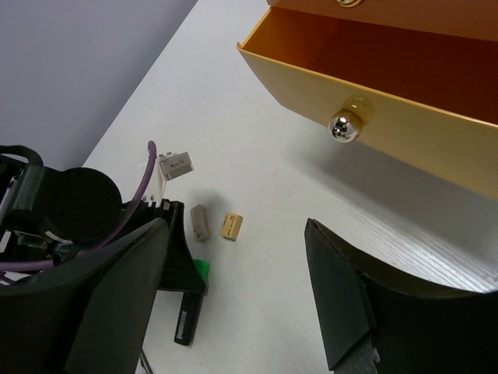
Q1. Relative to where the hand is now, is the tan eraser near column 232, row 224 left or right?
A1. From what I can see, left.

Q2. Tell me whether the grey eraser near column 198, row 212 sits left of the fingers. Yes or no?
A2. Yes.

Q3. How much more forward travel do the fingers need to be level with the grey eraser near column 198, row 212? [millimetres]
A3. About 177 millimetres, forward only.

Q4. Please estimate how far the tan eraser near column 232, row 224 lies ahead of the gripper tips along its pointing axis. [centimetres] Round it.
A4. Around 14 centimetres to go.

